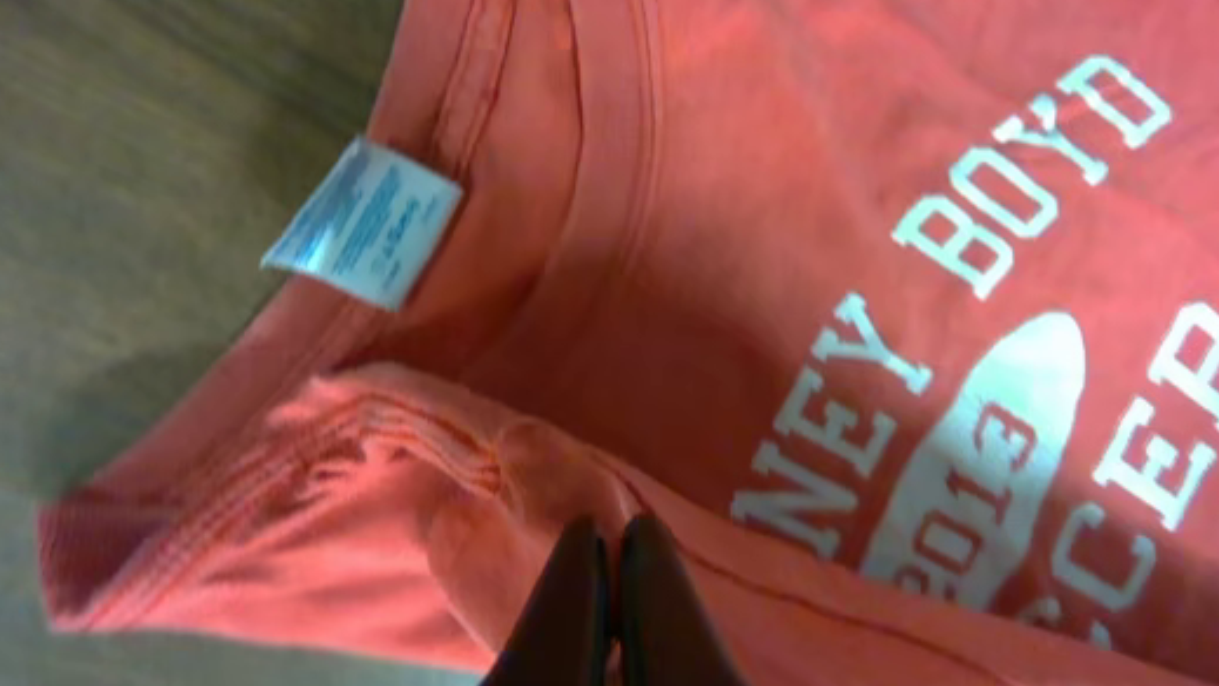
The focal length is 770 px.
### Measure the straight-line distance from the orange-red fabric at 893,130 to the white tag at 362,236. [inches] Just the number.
5.8

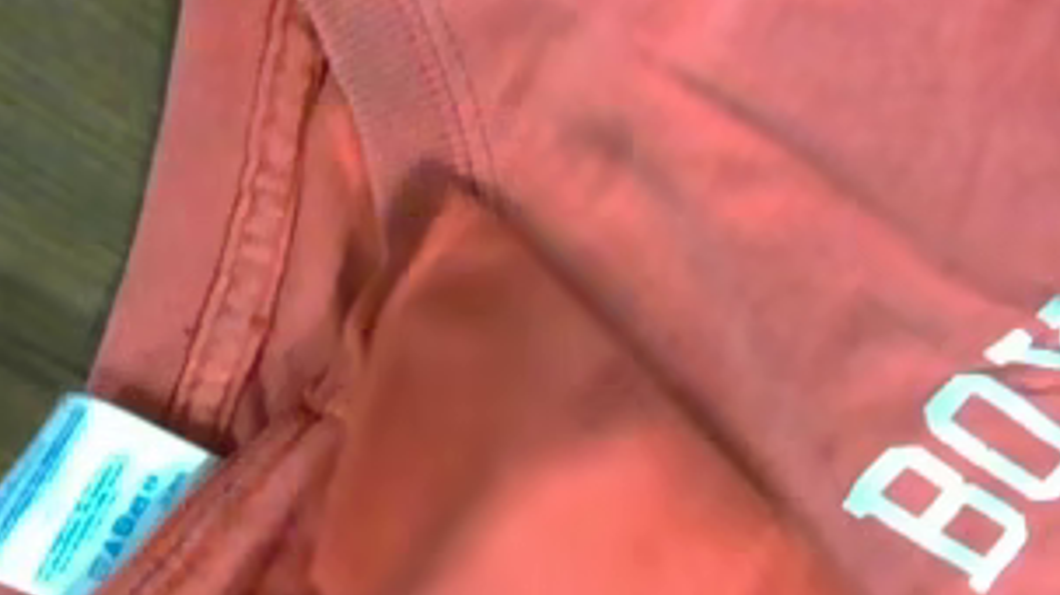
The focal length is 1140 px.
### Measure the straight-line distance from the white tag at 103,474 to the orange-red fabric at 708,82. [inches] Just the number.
5.2

